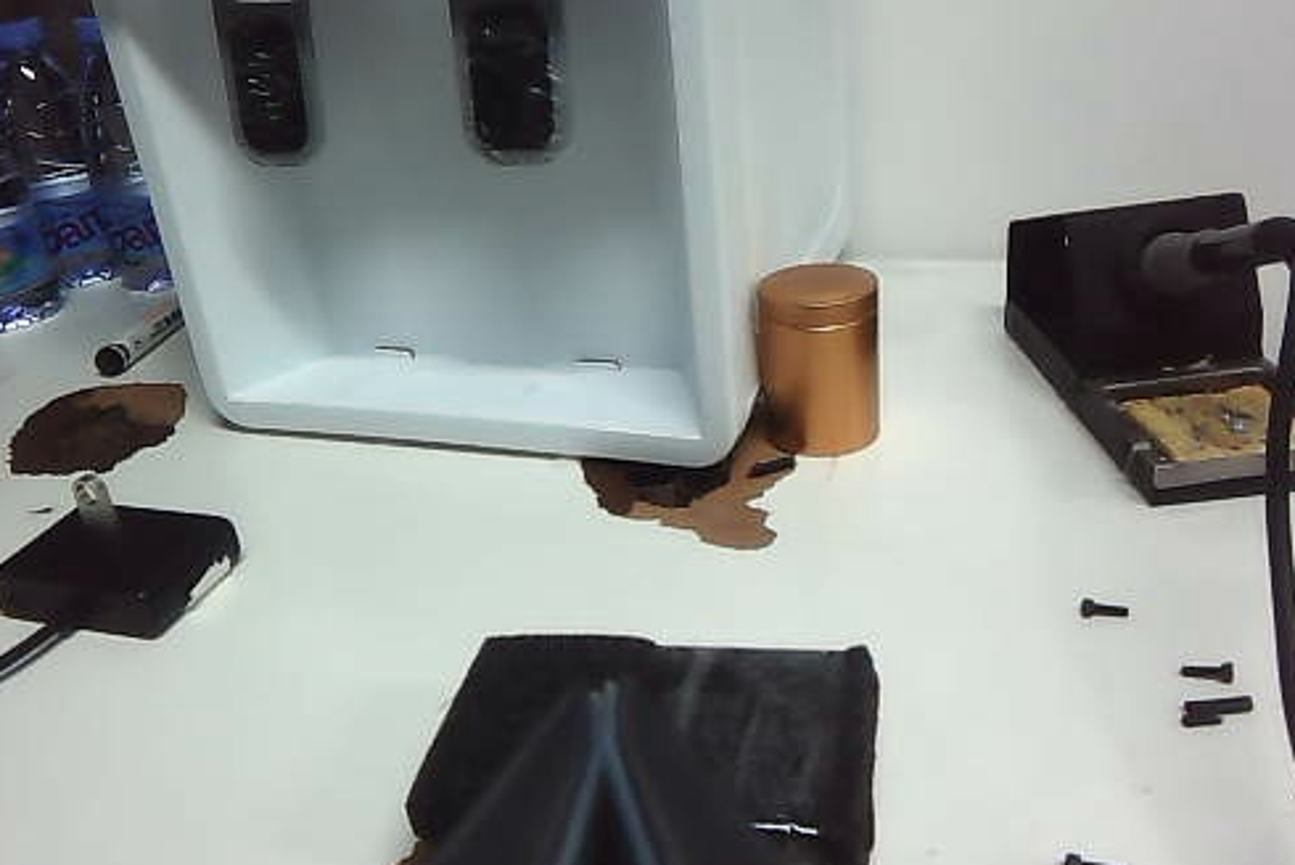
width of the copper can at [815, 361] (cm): 4.6
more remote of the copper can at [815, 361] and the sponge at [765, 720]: copper can
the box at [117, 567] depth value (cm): 42.4
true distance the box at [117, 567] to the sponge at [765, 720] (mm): 249
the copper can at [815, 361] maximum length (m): 0.076
